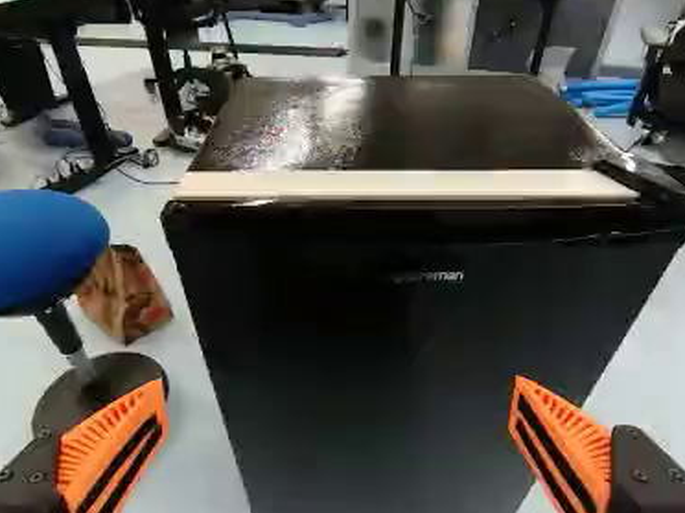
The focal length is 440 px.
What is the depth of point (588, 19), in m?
2.614
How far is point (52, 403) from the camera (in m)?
1.063
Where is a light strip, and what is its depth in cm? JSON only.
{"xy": [411, 182], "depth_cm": 41.6}
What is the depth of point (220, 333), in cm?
46.2
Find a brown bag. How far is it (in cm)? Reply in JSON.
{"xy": [126, 298], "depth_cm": 123.5}
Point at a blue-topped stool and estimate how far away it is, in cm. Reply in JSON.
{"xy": [2, 249], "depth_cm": 68.4}
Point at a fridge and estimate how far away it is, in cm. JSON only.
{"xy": [393, 372], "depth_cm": 50.2}
